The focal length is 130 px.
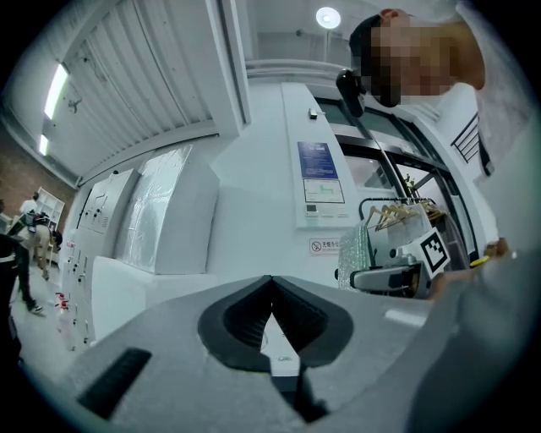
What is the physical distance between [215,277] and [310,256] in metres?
0.593

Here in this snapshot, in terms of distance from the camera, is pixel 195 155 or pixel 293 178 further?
pixel 293 178

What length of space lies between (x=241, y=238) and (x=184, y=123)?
5.378 feet

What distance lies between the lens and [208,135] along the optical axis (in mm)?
1288

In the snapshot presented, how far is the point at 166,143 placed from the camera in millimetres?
1271

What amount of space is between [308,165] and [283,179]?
0.844 feet

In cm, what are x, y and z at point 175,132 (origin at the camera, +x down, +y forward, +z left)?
(-107.1, 125.0, 124.3)

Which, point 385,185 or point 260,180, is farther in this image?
point 385,185

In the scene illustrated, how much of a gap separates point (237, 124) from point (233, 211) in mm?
970

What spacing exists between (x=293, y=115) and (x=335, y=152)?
0.811 meters

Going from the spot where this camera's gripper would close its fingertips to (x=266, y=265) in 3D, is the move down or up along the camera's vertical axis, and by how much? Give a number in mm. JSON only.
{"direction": "down", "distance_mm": 258}

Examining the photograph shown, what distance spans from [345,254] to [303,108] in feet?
6.671

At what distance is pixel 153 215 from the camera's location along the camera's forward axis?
17.73 inches

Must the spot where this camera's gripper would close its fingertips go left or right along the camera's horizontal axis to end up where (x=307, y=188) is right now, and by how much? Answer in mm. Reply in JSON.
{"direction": "right", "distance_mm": 257}

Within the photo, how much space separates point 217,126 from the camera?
111.6cm

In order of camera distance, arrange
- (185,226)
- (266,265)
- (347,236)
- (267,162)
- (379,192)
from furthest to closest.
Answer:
(379,192)
(267,162)
(266,265)
(185,226)
(347,236)

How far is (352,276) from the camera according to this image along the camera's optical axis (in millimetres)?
151

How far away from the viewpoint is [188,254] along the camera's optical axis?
1.858ft

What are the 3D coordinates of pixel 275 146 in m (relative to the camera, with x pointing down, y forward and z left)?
(-0.657, 1.143, -0.044)

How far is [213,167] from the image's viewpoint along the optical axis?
107.6 centimetres

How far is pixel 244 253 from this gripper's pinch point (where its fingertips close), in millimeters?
712

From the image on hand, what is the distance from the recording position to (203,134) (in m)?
1.245

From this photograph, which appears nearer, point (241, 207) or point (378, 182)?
point (241, 207)

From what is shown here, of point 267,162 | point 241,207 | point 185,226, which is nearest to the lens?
point 185,226

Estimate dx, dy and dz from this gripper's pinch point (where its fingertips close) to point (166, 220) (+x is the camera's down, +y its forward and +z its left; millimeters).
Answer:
(-30, 340, 448)

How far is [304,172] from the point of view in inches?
38.32

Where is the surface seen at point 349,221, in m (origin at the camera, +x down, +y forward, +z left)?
(0.044, 0.801, -0.539)
